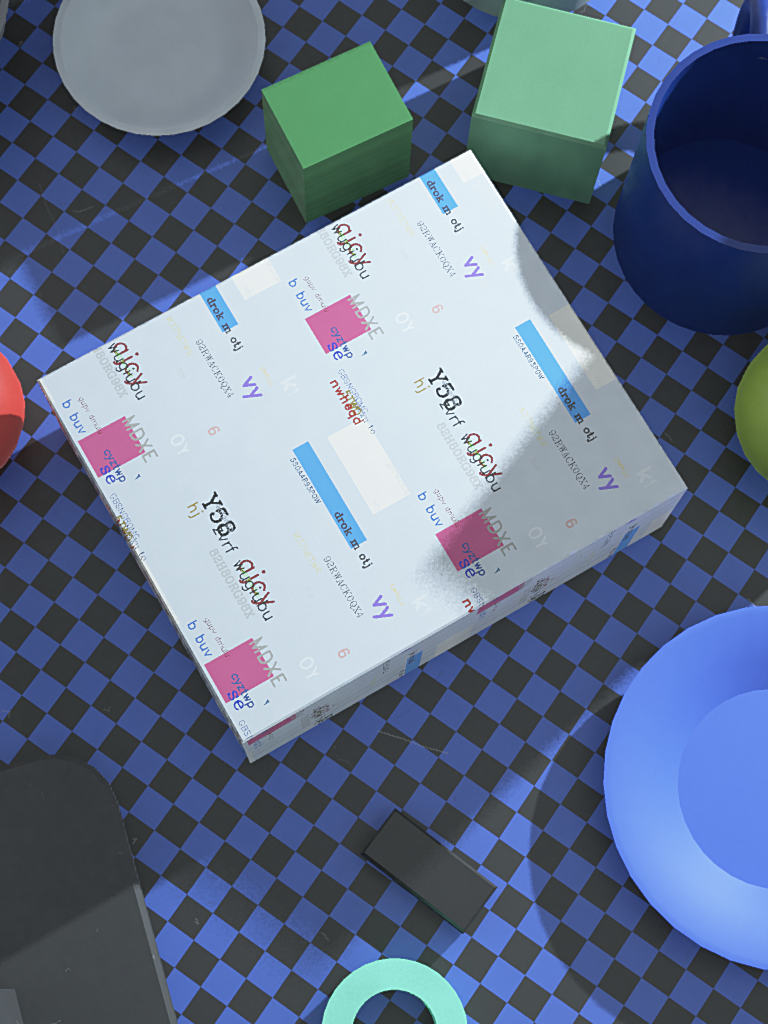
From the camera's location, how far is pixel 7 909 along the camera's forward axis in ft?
2.31

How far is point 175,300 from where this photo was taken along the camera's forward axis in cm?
77.6

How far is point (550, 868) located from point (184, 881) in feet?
0.47

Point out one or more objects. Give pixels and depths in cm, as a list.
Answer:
- bowl (158, 59): 79.9 cm
- block (429, 871): 70.8 cm

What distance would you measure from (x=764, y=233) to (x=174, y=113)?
0.842 feet

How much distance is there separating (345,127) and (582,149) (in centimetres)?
9.6

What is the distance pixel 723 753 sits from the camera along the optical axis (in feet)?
2.39

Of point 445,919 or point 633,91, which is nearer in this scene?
point 445,919

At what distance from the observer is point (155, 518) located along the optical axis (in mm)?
689

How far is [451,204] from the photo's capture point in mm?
723

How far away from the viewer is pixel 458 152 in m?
0.80

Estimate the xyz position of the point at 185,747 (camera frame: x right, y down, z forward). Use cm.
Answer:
(-7.8, 9.3, 72.9)

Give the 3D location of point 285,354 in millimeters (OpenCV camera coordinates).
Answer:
(-38, -60, 706)

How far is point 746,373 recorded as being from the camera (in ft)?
2.41

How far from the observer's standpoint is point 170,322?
2.323ft

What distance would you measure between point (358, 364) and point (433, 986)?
235 millimetres

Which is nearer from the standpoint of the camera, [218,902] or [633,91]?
[218,902]

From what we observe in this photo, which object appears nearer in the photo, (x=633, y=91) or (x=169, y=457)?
(x=169, y=457)
